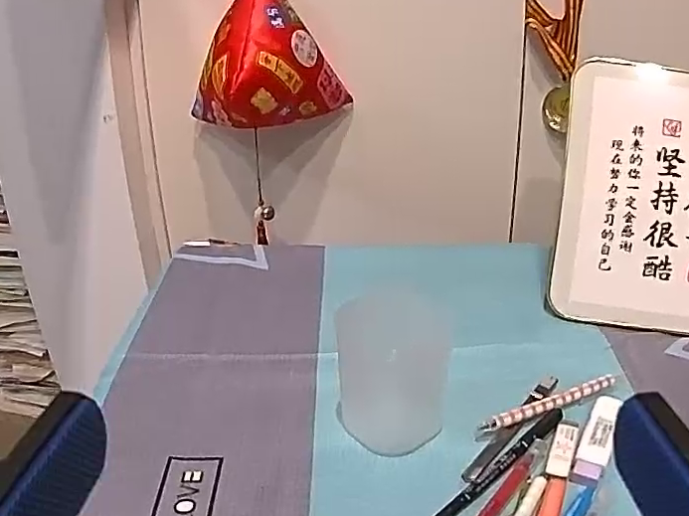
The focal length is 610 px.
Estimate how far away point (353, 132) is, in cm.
83.0
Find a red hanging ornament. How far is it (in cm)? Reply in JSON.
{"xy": [270, 68], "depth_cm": 66.2}
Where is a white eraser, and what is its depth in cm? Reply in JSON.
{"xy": [599, 435], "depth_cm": 38.2}
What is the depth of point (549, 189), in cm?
85.5
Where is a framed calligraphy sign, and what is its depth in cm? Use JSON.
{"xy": [658, 197], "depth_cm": 51.0}
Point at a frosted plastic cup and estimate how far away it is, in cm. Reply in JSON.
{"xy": [392, 376], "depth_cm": 36.7}
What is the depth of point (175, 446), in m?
0.399
